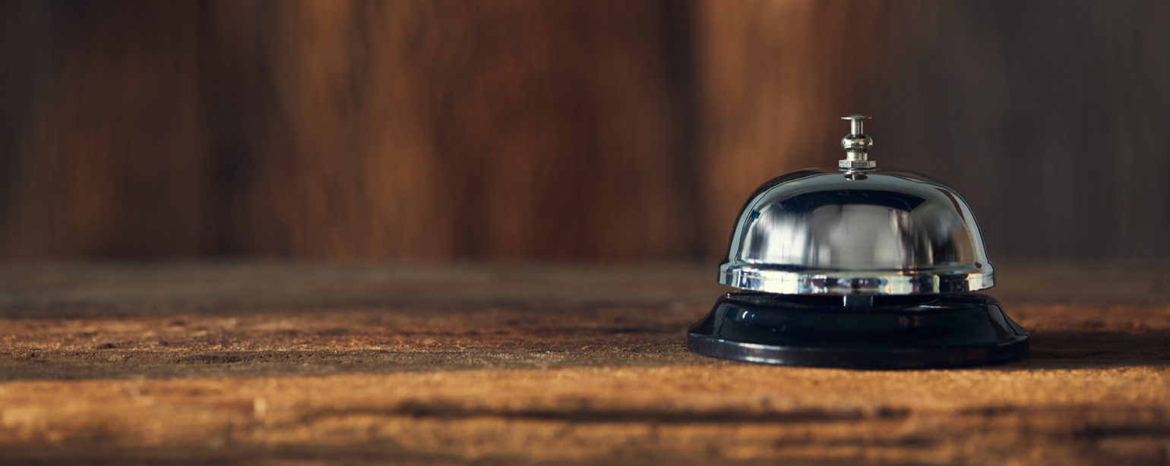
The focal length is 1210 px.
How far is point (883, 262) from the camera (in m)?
0.295
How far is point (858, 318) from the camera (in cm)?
29.8
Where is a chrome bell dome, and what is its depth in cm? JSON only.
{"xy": [855, 234], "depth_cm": 29.8}
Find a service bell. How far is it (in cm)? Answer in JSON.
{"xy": [858, 273], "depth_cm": 29.5}
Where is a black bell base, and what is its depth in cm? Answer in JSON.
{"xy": [860, 332], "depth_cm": 29.8}
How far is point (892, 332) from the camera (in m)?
0.298
